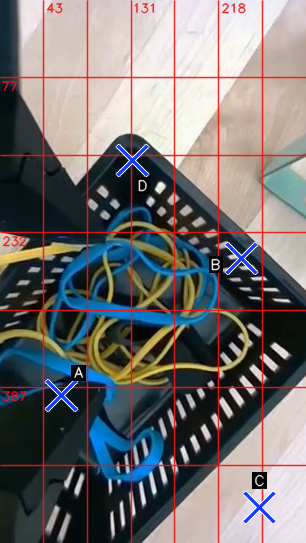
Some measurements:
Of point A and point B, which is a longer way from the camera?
Point B

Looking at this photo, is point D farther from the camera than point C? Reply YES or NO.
NO

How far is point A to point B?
85mm

